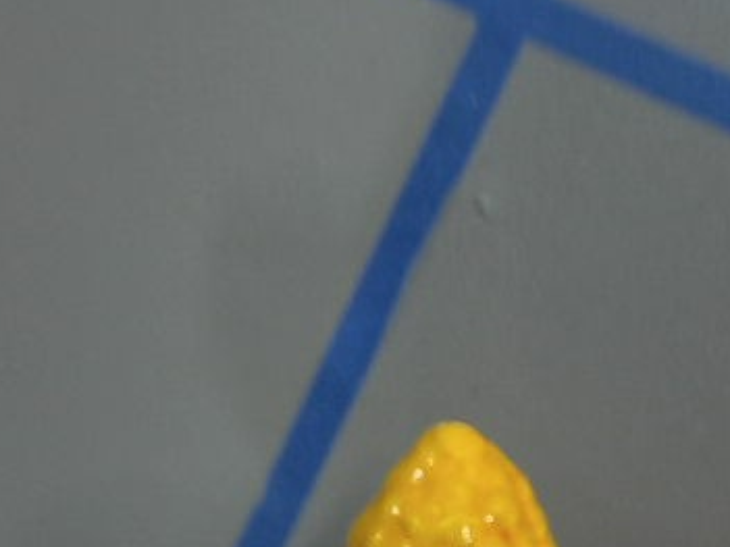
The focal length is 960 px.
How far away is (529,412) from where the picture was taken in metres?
0.198

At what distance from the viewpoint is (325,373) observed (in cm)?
20.5

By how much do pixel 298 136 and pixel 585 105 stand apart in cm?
5.9

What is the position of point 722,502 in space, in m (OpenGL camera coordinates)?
(0.072, -0.046, -0.193)

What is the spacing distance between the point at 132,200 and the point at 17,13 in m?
0.048

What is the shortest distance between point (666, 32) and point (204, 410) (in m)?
0.124

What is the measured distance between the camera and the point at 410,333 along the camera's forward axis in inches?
7.93

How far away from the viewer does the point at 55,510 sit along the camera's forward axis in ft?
0.714

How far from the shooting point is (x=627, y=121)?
0.191 meters

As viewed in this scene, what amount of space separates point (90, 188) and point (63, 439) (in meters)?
0.057

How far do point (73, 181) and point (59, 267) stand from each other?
0.019m

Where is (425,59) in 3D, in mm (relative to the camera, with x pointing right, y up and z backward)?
(12, 44, -197)

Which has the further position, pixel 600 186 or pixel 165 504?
pixel 165 504

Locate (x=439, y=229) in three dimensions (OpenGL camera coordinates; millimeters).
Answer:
(16, 9, -199)

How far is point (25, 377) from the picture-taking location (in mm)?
216

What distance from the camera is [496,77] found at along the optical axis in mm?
195

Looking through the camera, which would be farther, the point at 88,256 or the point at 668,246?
the point at 88,256

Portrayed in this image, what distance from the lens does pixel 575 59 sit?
192 mm

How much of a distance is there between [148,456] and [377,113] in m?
0.091

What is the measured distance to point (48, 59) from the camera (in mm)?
210
